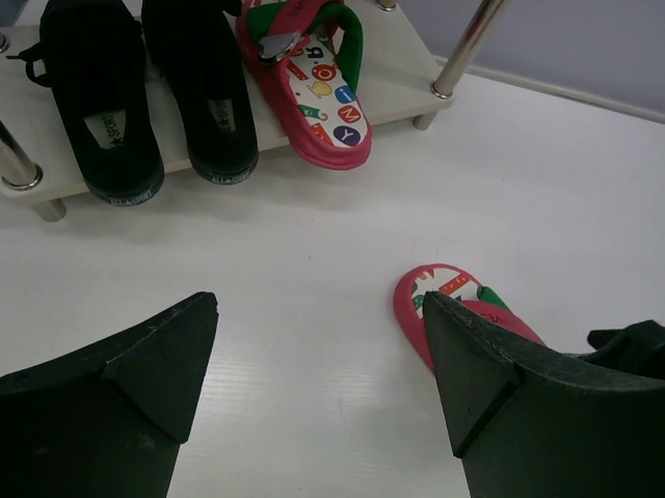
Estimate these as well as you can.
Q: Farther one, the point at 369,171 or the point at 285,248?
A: the point at 369,171
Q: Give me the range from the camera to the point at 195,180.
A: about 458 mm
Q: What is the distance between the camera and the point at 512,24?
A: about 594 mm
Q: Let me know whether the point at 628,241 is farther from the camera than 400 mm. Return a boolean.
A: true
